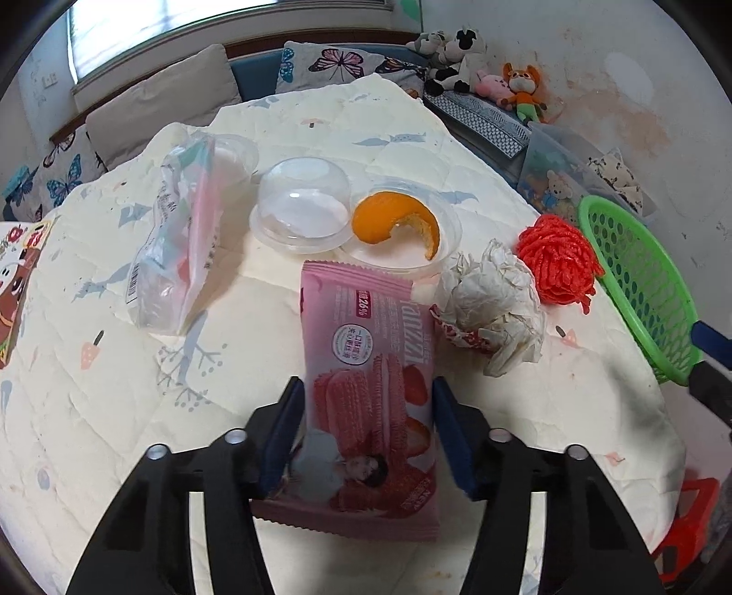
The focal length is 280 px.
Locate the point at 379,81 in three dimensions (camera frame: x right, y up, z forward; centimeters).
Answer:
(2.4, 38.7, 35.6)

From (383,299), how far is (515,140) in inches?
37.03

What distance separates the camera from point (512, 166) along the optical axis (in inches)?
30.18

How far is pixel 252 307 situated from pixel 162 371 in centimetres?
6.9

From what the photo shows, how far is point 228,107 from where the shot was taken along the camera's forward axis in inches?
12.43

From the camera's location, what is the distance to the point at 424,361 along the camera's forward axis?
0.116 m

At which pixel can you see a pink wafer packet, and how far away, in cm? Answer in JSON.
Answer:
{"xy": [366, 366], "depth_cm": 10.8}

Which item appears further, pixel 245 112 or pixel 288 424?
pixel 245 112

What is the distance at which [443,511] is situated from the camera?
104 millimetres

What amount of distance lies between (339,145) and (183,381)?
10.36 inches

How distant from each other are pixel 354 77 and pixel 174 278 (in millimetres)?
1063

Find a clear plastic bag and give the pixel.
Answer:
[179,247]

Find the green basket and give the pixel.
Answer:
[641, 284]

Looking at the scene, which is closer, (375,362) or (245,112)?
(375,362)

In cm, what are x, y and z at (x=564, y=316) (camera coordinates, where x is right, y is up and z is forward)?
(14.2, -0.3, 16.5)

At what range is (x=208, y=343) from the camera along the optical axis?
142 millimetres

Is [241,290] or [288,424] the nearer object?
[288,424]

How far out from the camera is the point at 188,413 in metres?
0.121

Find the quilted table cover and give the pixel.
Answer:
(115, 412)

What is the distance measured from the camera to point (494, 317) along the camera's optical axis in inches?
4.46

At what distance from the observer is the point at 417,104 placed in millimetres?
320

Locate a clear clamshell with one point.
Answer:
(302,211)

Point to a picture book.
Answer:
[18, 284]
